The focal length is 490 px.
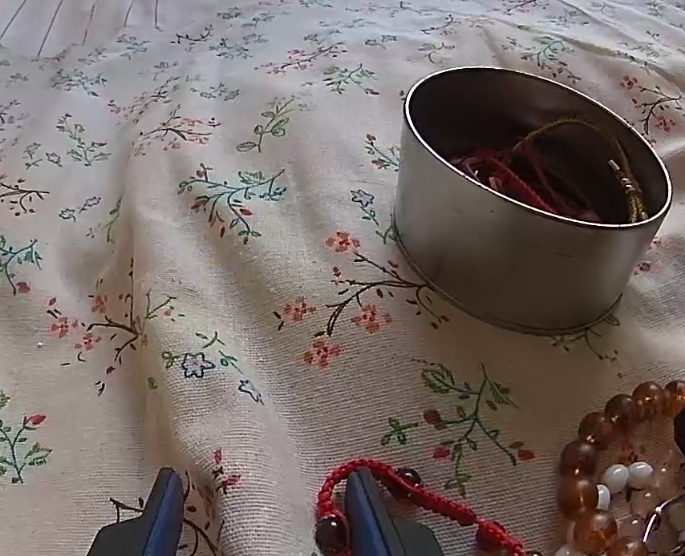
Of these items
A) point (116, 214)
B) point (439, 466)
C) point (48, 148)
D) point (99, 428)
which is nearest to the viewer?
point (439, 466)

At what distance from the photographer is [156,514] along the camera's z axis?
0.087 meters

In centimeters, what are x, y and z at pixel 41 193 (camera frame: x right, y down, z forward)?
(-15.6, -5.1, 22.5)

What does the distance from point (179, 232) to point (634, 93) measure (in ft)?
0.839

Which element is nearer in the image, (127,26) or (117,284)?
(117,284)

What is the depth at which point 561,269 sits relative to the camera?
138 millimetres

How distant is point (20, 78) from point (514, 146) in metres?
0.481

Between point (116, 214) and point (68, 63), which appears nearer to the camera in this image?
point (116, 214)

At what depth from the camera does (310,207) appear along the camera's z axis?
0.191 metres

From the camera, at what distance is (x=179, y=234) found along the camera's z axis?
0.186 meters

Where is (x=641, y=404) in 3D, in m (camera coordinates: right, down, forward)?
(0.093, 0.033, 0.128)

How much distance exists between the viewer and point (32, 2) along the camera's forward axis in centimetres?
48.6

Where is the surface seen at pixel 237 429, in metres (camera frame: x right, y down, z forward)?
(-0.027, 0.039, 0.120)

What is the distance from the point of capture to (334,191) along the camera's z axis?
0.637ft

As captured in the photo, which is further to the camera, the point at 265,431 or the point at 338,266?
the point at 338,266

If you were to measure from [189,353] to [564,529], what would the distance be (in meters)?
0.118

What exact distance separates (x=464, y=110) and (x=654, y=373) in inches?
4.76

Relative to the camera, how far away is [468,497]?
11.7 centimetres

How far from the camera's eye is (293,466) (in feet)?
0.382

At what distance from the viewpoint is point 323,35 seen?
328 millimetres

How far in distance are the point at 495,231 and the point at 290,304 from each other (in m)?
0.069

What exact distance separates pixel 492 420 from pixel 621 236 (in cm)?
6.5

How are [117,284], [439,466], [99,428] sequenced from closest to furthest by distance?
[439,466], [99,428], [117,284]
